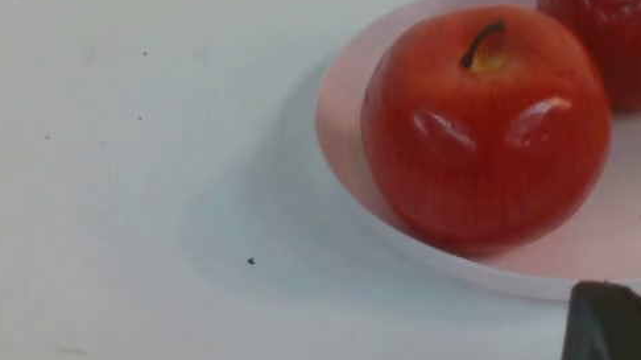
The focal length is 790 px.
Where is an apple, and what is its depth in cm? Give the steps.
Position in the image: (486, 116)
Edges: (368, 164), (602, 90)
Apparent size = √((602 − 368)² + (164 − 90)²) = 245 px
True size ≈ 7.4 cm
Depth = focal length × true size / apparent size = 790 × 7.4 / 245 = 23.9 cm
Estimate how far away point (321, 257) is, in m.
0.292
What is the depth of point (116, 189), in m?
0.335
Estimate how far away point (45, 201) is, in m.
0.335
